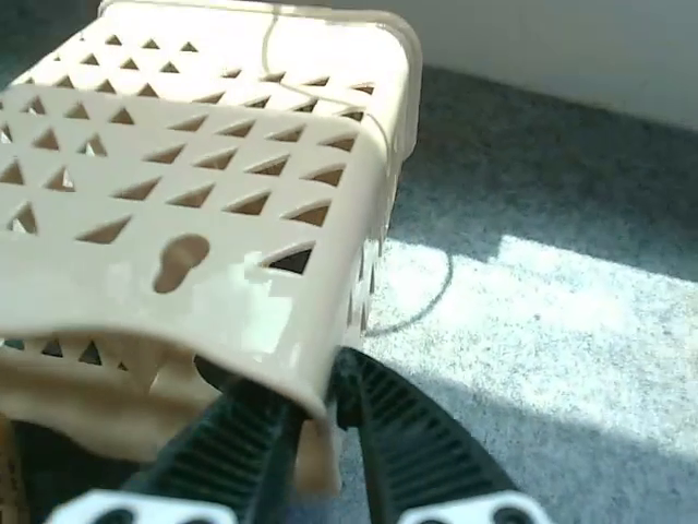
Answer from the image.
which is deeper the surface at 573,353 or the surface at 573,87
The surface at 573,87
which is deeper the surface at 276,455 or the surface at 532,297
The surface at 532,297
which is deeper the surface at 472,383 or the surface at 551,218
The surface at 551,218
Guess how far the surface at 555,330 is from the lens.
About 231 millimeters
